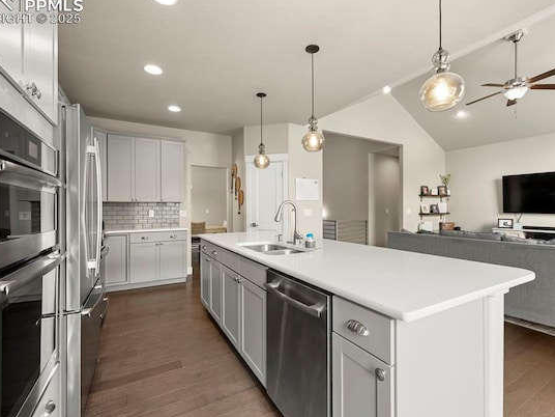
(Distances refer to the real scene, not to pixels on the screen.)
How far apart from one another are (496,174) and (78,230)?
790 centimetres

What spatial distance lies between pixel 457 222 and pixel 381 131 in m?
3.22

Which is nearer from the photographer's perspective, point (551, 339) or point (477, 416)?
point (477, 416)

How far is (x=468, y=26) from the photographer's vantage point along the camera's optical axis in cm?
228

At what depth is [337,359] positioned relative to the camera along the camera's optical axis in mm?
1185

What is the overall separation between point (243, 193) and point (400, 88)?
4125 millimetres

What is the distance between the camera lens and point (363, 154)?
26.2 ft

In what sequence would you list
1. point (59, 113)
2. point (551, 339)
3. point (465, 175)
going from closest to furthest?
point (59, 113) < point (551, 339) < point (465, 175)

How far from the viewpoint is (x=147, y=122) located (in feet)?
16.1

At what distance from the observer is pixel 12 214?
93 centimetres

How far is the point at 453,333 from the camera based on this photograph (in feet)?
3.74

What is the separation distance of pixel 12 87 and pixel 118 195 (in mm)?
3829

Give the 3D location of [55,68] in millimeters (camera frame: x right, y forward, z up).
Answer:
(-1100, 1424, 691)

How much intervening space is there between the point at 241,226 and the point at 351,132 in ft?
9.67

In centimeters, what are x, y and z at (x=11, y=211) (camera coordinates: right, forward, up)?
(-85, 92, -1)

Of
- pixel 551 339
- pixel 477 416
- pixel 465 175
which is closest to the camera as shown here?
pixel 477 416

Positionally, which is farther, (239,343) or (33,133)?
(239,343)

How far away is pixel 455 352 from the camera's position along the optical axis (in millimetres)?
1142

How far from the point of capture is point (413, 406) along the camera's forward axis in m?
0.99

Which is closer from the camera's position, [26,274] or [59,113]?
[26,274]

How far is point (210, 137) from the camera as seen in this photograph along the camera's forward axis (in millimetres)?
5605

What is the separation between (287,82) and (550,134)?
5.88m

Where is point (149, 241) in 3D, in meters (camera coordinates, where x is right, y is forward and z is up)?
(-2.02, 4.50, -0.52)
